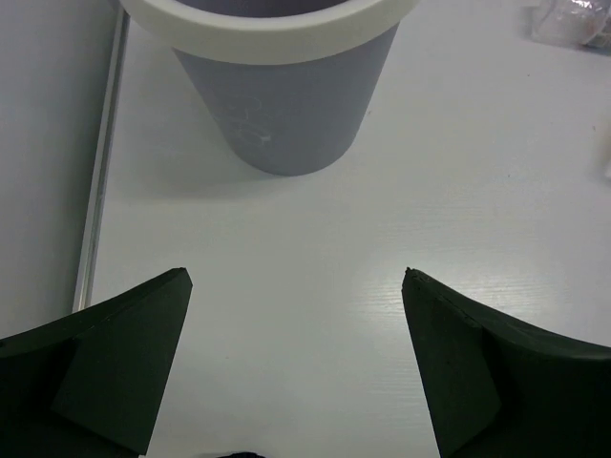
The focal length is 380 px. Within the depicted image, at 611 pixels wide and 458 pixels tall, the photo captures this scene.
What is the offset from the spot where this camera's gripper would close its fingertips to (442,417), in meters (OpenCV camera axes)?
(0.045, 0.035, -0.043)

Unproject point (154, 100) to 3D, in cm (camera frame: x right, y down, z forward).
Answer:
(-21.2, -17.6, 50.8)

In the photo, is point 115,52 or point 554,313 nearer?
point 554,313

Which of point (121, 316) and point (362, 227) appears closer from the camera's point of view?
point (121, 316)

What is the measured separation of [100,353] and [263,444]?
14.70 inches

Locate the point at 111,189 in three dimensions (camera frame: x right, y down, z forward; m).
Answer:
(-0.253, -0.051, 0.476)

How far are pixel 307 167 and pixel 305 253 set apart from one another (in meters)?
0.10

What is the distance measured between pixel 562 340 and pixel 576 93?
0.57 m

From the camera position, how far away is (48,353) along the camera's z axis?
72 mm

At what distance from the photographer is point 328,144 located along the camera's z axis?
403 millimetres

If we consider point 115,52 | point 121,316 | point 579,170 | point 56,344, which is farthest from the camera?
point 115,52

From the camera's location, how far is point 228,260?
452 millimetres

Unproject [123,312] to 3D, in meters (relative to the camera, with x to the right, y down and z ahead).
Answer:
(-0.050, 0.022, 0.100)

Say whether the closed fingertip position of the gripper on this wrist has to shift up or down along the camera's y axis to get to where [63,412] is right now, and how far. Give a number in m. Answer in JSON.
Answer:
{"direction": "down", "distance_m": 0.019}

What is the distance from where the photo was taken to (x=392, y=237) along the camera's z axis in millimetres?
459

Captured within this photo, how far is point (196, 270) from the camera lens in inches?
17.68

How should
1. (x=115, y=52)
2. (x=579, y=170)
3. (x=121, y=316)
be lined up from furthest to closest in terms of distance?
(x=115, y=52) > (x=579, y=170) > (x=121, y=316)

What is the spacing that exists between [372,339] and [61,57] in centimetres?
56.8

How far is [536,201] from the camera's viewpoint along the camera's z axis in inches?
18.48

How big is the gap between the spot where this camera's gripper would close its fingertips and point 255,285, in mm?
305

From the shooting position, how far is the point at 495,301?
0.44 meters

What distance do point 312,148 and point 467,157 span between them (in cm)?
22.1

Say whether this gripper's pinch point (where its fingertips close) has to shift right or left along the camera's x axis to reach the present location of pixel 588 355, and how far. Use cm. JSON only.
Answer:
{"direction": "right", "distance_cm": 5.0}

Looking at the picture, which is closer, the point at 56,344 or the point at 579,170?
the point at 56,344

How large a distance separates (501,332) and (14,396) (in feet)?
0.31

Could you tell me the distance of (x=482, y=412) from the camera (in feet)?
0.26

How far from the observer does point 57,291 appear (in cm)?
49.6
